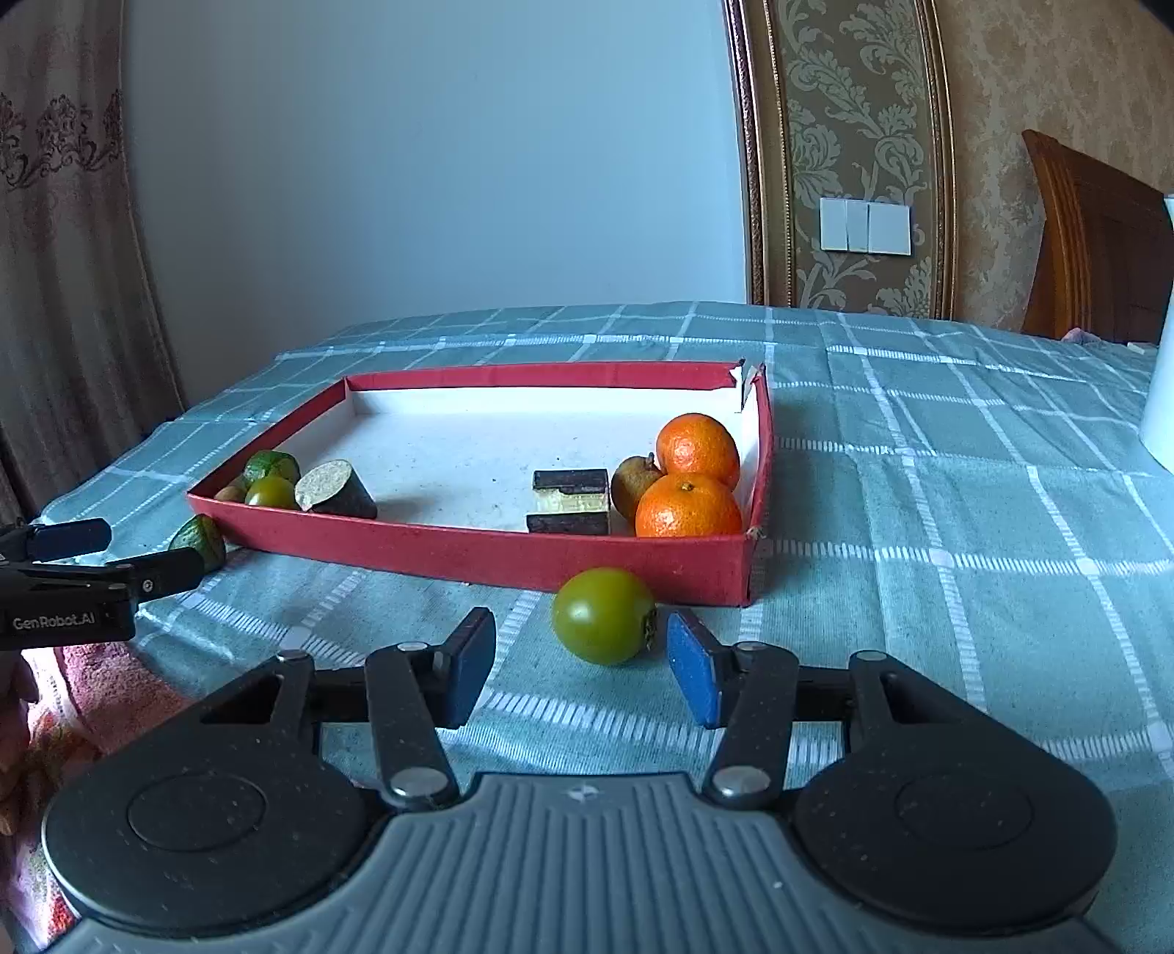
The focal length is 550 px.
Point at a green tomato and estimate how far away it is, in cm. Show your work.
Position in the image: (604, 615)
Edge pixels: (551, 604), (648, 625)
Size in pixels = sqrt((648 - 551)^2 + (625 - 604)^2) = 99 px
Real size: about 3.4 cm
Depth = focal length * real size / size in pixels = 550 * 3.4 / 99 = 18.9 cm
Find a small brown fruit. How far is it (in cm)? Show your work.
Position in the image: (633, 485)
Edge pixels: (616, 513), (646, 457)
Size in pixels = sqrt((646 - 616)^2 + (513 - 457)^2) = 64 px
Real size: about 2.9 cm
Depth = focal length * real size / size in pixels = 550 * 2.9 / 64 = 24.9 cm
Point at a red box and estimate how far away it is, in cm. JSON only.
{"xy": [470, 547], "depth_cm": 21.8}
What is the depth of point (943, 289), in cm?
77.8
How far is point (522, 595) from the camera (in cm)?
22.8
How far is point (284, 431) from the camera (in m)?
0.353
